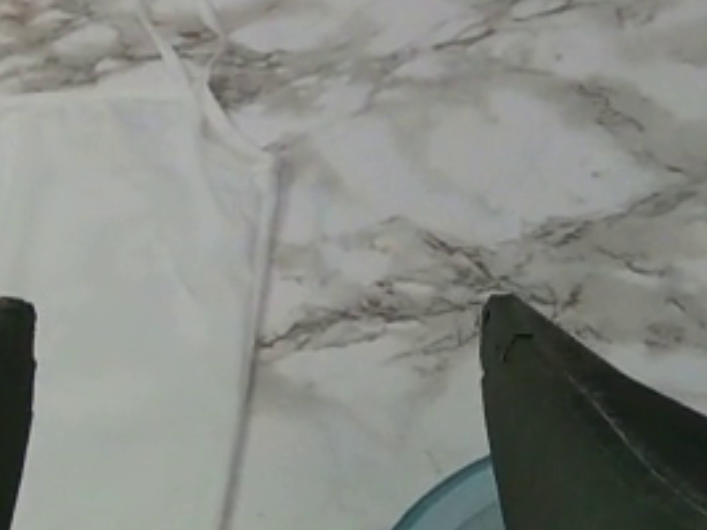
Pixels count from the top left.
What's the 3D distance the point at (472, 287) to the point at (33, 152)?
264 millimetres
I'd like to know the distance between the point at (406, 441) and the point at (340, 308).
70 millimetres
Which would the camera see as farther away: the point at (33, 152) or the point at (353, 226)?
The point at (33, 152)
